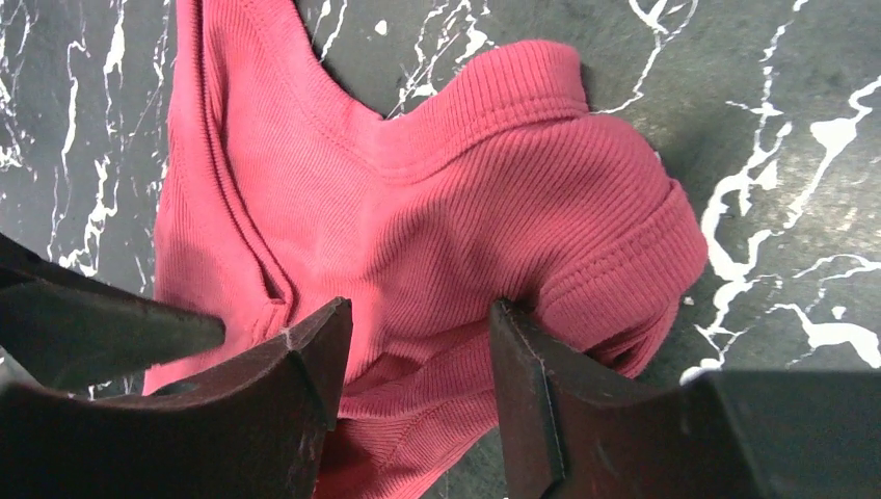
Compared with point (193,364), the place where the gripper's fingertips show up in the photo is higher.
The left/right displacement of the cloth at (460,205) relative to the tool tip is 14 mm right.
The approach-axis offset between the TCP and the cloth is 12 mm.
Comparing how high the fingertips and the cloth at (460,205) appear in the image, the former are lower.
